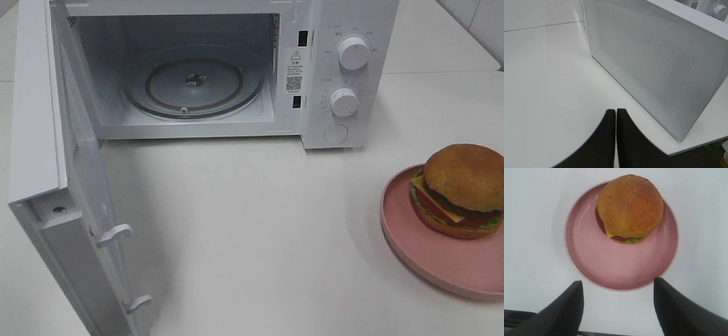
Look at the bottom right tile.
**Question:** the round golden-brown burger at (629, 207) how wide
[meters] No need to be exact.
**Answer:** approximately 0.11 meters

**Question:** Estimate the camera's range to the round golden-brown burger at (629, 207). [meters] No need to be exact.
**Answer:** approximately 0.25 meters

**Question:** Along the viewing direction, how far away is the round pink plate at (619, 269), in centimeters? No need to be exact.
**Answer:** approximately 33 centimeters

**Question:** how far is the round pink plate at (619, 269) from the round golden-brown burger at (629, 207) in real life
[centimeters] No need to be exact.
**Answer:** approximately 13 centimeters

